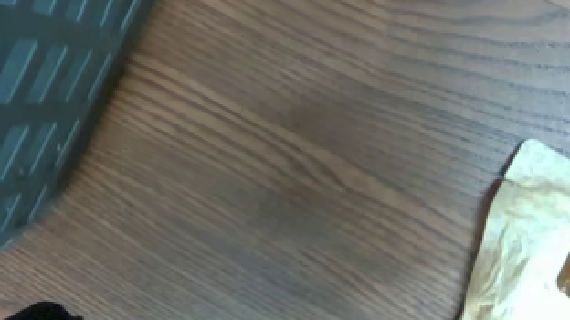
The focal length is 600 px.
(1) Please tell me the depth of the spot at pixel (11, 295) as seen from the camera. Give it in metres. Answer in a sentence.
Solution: I'd estimate 0.370 metres.
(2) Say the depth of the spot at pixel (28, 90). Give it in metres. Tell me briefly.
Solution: 0.246 metres from the camera.
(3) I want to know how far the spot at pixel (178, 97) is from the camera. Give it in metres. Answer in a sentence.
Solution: I'd estimate 0.339 metres.
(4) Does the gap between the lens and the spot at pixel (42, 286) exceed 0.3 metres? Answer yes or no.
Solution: Yes
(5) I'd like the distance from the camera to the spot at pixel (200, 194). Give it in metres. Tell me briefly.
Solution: Roughly 0.340 metres.
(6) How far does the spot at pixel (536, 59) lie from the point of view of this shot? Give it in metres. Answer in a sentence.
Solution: That's 0.296 metres.
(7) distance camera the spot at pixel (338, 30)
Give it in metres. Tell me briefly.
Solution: Somewhere near 0.317 metres.
